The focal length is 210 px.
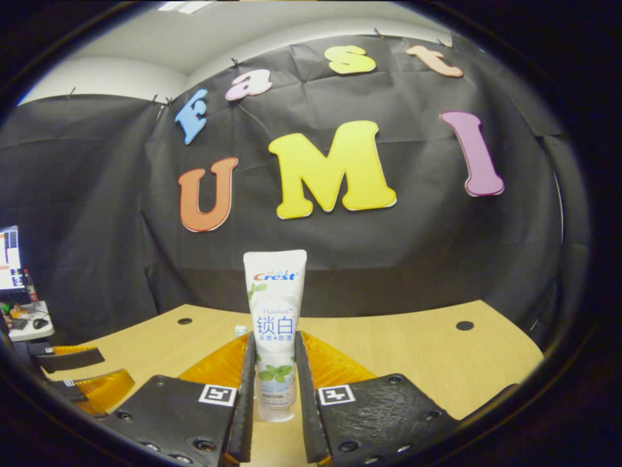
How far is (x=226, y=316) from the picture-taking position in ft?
2.062

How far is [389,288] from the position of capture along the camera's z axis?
1.784ft

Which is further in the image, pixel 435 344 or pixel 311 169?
pixel 311 169

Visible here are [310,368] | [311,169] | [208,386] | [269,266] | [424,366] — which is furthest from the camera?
[311,169]

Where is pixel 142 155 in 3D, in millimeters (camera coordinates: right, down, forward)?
(-1019, -570, 891)

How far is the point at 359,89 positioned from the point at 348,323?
89.0 cm

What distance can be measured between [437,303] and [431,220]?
0.913ft

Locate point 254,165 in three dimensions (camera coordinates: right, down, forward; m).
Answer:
(-0.195, -0.280, 0.693)

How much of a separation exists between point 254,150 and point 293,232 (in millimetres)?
386

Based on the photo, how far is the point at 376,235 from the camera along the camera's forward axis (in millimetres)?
550

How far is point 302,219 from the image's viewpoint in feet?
2.055

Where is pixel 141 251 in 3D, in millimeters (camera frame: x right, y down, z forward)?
(-909, 110, 853)

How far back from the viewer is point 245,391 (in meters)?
0.060

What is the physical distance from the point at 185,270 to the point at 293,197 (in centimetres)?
56.6

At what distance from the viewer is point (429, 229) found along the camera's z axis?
0.490m

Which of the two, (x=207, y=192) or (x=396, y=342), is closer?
(x=396, y=342)

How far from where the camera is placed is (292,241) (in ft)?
2.053

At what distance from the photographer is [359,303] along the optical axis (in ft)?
1.880

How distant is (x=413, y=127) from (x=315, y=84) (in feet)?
1.446

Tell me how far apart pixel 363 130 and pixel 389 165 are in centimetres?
15.7

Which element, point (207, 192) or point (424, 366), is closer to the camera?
point (424, 366)

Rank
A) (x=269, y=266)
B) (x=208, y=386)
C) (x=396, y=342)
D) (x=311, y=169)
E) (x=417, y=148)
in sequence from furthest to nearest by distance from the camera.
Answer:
(x=311, y=169) → (x=417, y=148) → (x=396, y=342) → (x=269, y=266) → (x=208, y=386)

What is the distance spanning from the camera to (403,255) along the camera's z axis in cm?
52.2
